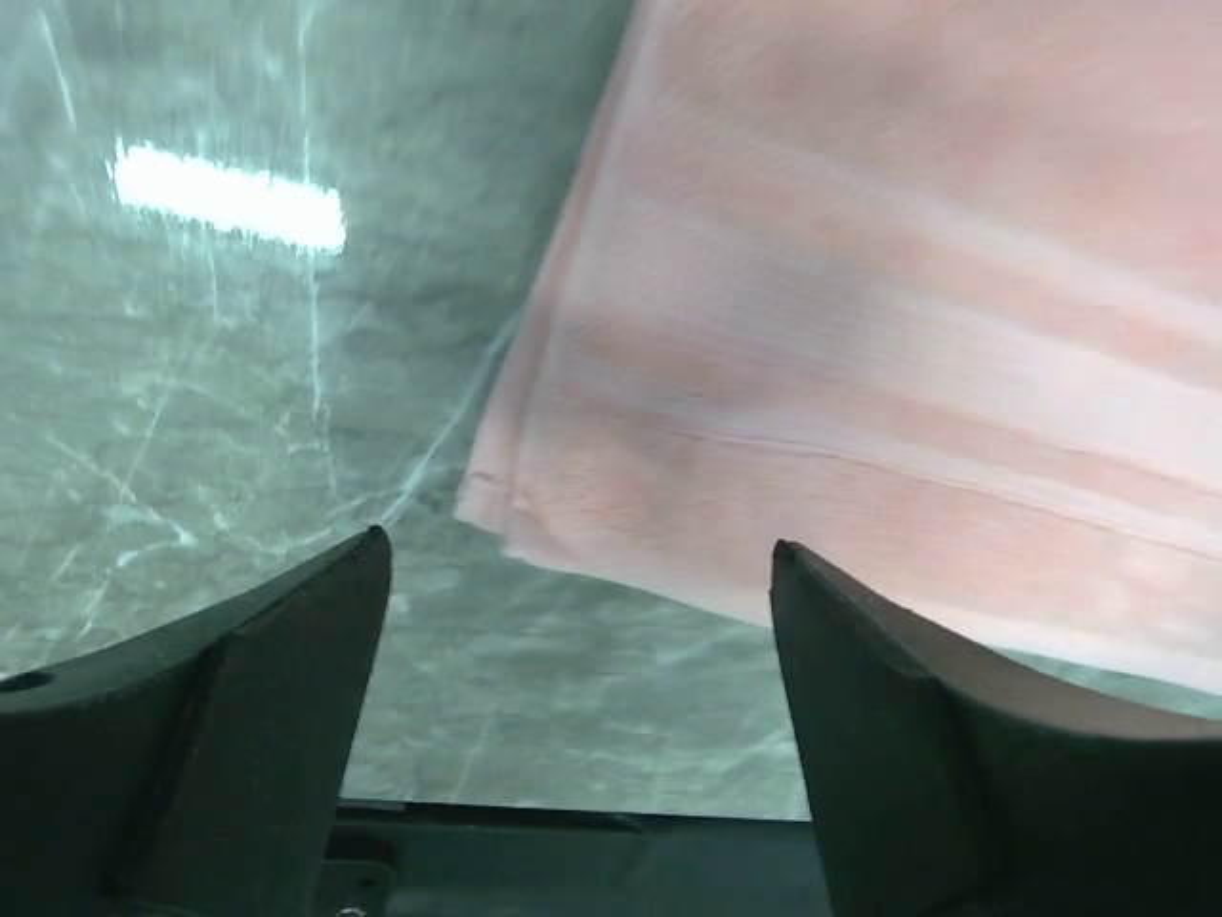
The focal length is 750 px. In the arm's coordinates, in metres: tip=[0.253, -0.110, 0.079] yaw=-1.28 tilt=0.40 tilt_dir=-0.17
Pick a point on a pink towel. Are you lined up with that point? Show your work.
Pink towel: pixel (875, 300)
Spot straight below the gripper: (543, 406)
Offset right in the image ≈ 0.093 m
Offset up in the image ≈ 0.027 m
Image right, in the arm's axes = (cos(yaw), sin(yaw)) = (cos(-1.28), sin(-1.28)) = (0.287, -0.958)
Image up, in the arm's axes = (-sin(yaw), cos(yaw)) = (0.958, 0.287)
Move = offset right × image right + offset up × image up = 0.093 × (0.287, -0.958) + 0.027 × (0.958, 0.287) = (0.053, -0.081) m
Target = tip + move = (0.253, -0.110) + (0.053, -0.081) = (0.306, -0.191) m
Distance to move = √(0.053² + (-0.081)²) = 0.097 m
Lined up (within 0.02 m)? 0.097 ≥ 0.02, so no
